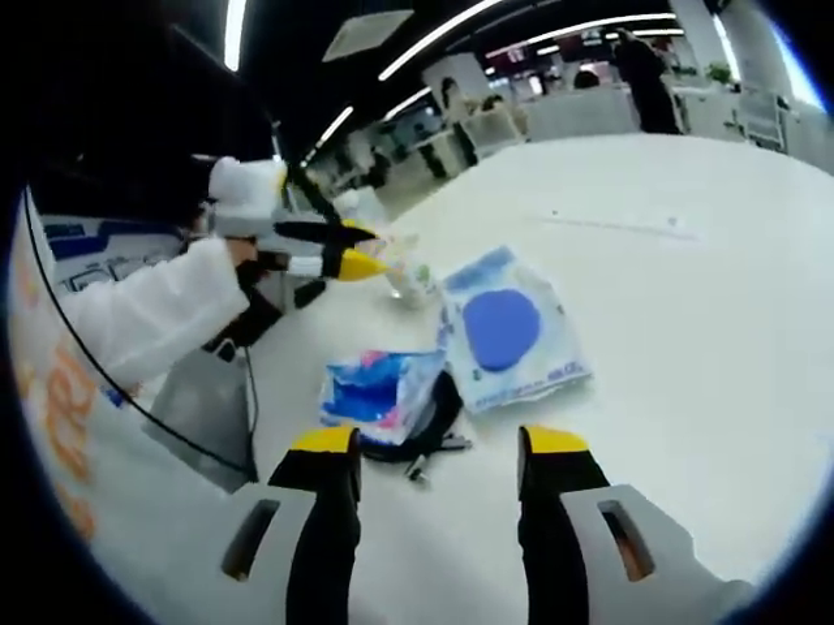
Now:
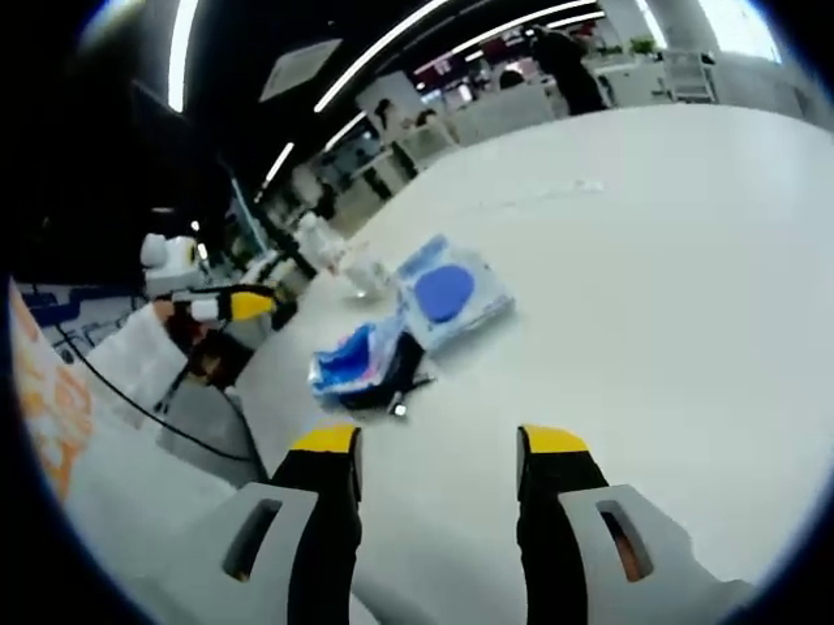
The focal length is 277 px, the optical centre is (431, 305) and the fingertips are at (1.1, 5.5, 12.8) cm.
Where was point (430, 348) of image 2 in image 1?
[473, 408]
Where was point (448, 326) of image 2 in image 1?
[503, 380]
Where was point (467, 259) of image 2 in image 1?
[535, 288]
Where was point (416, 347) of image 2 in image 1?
[455, 396]
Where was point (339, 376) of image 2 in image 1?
[355, 407]
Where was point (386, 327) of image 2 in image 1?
[422, 368]
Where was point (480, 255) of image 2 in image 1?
[551, 288]
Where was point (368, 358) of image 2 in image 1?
[394, 404]
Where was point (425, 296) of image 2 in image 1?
[476, 326]
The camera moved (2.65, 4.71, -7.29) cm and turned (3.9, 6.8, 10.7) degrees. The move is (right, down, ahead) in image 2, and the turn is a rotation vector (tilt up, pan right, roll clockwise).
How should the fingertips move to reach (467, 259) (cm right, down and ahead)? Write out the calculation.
Same point in image 1: (535, 288)
Lens distortion: small
With the camera's turn undone = (535, 288) rotated by (-3.9, -6.8, -10.7) degrees = (496, 292)
Shift in y = 292 - 259 = 33 px
Pixels from centre = 292 - 305 = -13 px
Depth = (focal length × move down - pixels from centre × move ahead) / shift = (277 × 4.71 - (-13) × (-7.29)) / 33 = (1304.67 - 94.77) / 33 = 1209.9 / 33 = 36.7 cm
Right of the camera ≈ 4.9 cm
Down from the camera ≈ -6.2 cm
Offset = (right, down, depth) - fingertips = (4.9, -6.2, 36.7) - (1.1, 5.5, 12.8) = (3.8, -11.7, 23.9) cm
Between the fingers? no
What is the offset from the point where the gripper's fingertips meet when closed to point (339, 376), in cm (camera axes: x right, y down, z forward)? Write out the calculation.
Same point in image 1: (355, 407)
Lens distortion: small
With the camera's turn undone = (355, 407) rotated by (-3.9, -6.8, -10.7) degrees = (339, 450)
Shift in y = 450 - 376 = 74 px
Pixels from centre = 450 - 305 = 145 px
Depth = (focal length × move down - pixels from centre × move ahead) / shift = (277 × 4.71 - 145 × (-7.29)) / 74 = (1304.67 - (-1057.05)) / 74 = 2361.72 / 74 = 31.9 cm
Right of the camera ≈ -11.3 cm
Down from the camera ≈ 8.8 cm
Offset = (right, down, depth) - fingertips = (-11.3, 8.8, 31.9) - (1.1, 5.5, 12.8) = (-12.4, 3.3, 19.1) cm
Between the fingers? no
